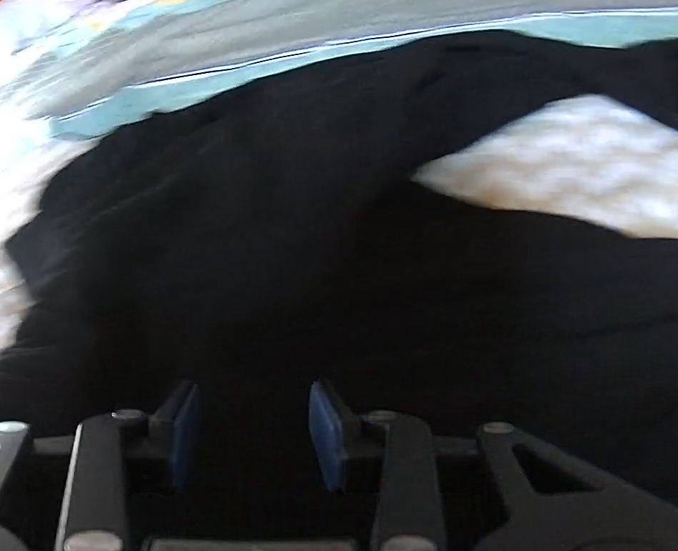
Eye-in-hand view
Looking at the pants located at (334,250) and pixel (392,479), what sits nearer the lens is pixel (392,479).
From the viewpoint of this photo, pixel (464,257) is 24.2 centimeters away.
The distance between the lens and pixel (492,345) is 20.9 centimeters.
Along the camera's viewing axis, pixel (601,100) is 29.4 centimeters out.
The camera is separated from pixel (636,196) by 23.9 centimeters.
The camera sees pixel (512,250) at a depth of 23.8 centimeters.
